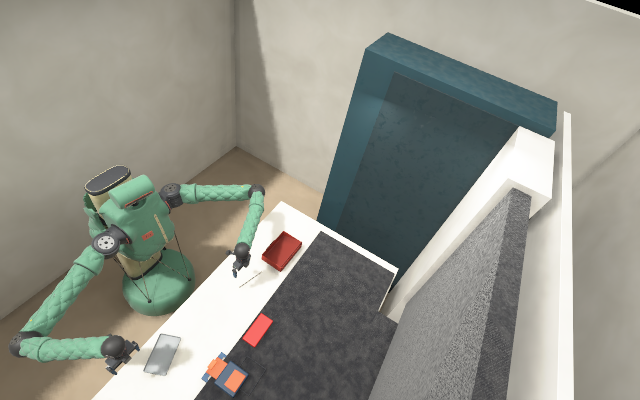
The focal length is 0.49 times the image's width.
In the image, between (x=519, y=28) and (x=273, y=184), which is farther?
(x=273, y=184)

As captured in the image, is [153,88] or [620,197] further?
[153,88]

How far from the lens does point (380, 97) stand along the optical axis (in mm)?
1923

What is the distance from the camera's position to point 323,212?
2840mm

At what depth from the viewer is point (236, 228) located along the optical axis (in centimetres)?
324.6

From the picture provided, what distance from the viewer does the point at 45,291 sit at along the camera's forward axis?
100.17 inches

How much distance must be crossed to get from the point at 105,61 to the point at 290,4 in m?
1.420

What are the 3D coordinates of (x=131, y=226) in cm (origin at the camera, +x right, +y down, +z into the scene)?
(-108.4, 15.2, 186.3)

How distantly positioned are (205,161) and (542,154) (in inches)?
124.07

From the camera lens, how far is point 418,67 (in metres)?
1.756

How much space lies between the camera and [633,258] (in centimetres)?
147.7

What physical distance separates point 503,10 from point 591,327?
1.795 m

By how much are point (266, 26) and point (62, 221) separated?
224.9cm

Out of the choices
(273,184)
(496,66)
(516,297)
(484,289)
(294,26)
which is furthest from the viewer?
(273,184)

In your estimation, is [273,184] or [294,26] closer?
[294,26]

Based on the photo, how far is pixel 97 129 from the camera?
2.294 meters

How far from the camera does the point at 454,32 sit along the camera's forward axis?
2.146m

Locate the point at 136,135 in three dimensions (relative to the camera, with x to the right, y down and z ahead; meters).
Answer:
(-1.483, -0.521, 2.618)

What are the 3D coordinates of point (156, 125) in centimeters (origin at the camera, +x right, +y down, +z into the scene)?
(-138.8, -63.2, 275.0)

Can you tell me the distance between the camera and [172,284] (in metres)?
2.542

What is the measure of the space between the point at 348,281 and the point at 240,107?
2347 mm

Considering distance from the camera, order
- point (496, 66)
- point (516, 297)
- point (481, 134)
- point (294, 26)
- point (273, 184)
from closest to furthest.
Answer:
point (516, 297) → point (481, 134) → point (496, 66) → point (294, 26) → point (273, 184)

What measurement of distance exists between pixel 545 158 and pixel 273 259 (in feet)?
5.399
